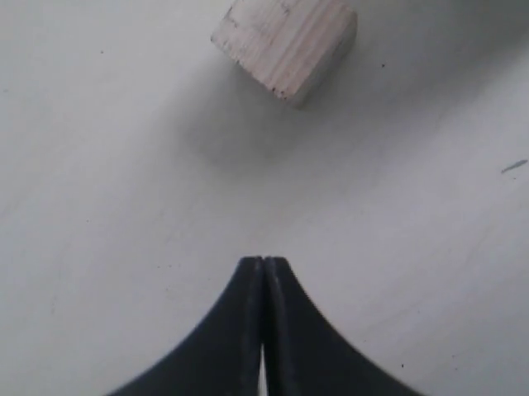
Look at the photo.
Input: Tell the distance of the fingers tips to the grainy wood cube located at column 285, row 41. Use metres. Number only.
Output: 0.118
